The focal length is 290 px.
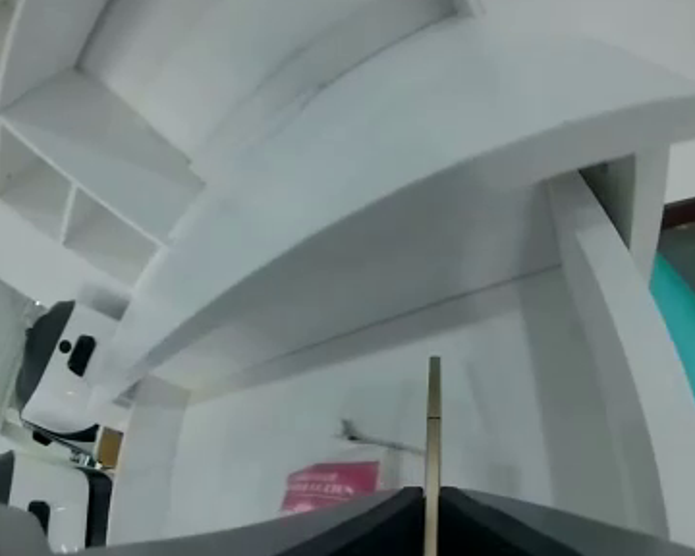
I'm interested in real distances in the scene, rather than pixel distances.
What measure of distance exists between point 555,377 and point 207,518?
36.9 centimetres

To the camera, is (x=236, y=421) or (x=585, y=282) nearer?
(x=585, y=282)

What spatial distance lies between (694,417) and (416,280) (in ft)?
0.560

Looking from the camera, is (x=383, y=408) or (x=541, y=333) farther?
(x=383, y=408)

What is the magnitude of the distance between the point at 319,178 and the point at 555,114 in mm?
98

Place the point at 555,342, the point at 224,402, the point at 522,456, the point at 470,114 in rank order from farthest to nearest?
the point at 224,402
the point at 555,342
the point at 522,456
the point at 470,114

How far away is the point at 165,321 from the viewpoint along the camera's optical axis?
0.633 feet

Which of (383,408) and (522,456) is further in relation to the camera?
(383,408)

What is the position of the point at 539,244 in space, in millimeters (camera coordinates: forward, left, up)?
(154, -114, 25)

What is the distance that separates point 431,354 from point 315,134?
0.185 meters

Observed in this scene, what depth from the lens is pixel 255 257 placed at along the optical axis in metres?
0.128

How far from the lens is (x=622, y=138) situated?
0.178ft

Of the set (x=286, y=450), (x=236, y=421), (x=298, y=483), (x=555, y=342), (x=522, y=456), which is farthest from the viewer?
(x=236, y=421)

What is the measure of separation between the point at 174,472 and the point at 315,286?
0.379 meters

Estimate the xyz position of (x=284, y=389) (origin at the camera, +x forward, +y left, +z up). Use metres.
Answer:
(0.278, 0.065, -0.106)

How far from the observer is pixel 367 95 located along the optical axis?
8.45 inches

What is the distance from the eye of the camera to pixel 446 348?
0.185 meters

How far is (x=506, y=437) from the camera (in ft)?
0.407

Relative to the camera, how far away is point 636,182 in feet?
0.254

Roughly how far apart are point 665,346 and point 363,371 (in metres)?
0.198

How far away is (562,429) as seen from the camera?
0.350 feet

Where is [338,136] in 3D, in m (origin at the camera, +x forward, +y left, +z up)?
(0.171, 0.007, 0.083)

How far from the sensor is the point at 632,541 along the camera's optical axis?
0.027 metres
